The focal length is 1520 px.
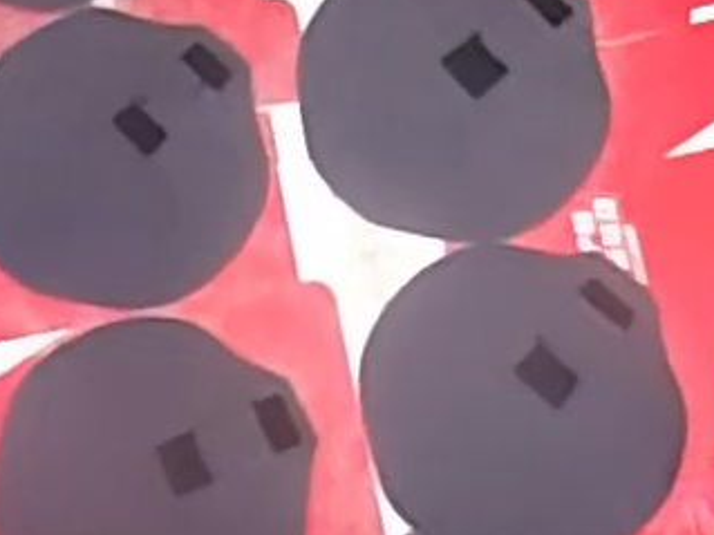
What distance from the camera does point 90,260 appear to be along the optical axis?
0.729 meters

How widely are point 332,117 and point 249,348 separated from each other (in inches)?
4.73

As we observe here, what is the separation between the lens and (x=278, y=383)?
2.381ft

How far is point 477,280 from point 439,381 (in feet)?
0.170

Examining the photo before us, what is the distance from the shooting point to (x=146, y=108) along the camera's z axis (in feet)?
2.415

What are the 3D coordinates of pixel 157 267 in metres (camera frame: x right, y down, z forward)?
(-0.096, 0.000, 0.729)

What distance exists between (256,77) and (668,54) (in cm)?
20.3

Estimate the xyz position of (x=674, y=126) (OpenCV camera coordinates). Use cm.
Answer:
(15.5, -6.9, 75.9)

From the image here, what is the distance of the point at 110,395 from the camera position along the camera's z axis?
722mm

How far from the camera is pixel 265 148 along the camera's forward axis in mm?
741

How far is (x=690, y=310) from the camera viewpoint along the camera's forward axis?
0.744 metres

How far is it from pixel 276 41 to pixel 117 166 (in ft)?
0.328

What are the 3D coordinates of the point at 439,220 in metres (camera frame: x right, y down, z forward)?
(0.040, -0.023, 0.743)

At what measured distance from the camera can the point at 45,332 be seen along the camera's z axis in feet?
2.376

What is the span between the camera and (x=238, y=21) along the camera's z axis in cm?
75.1

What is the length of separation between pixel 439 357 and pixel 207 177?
0.141m

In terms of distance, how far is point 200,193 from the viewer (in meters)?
0.734

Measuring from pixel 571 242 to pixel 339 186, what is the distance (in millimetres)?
115
